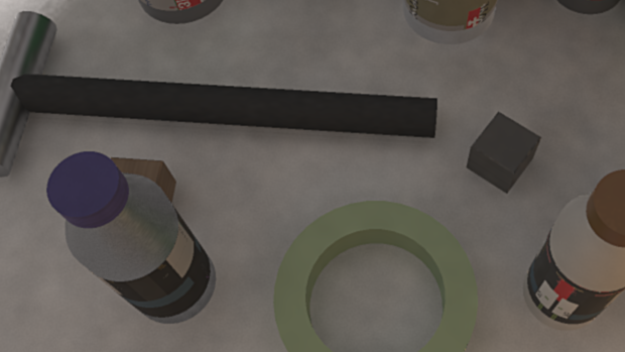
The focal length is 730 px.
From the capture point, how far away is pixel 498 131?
0.421 metres

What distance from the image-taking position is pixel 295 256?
16.01 inches

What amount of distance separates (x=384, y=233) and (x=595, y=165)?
14.0 centimetres

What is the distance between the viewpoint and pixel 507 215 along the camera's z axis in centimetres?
43.0

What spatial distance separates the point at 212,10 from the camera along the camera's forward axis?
1.686ft

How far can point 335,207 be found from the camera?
0.443 meters

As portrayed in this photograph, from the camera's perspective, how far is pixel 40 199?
465 millimetres

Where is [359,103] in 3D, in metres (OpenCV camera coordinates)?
(0.029, -0.044, 0.443)

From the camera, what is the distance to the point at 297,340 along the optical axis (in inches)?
15.23

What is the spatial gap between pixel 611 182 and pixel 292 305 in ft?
0.595

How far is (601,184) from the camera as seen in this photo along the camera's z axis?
0.294 metres

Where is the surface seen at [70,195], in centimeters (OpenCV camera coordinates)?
(-9.9, 0.8, 30.5)

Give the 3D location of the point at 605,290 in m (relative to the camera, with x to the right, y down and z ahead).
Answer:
(0.135, 0.053, 0.326)

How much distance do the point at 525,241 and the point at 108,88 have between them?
0.274 meters

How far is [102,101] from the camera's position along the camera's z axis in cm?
46.5
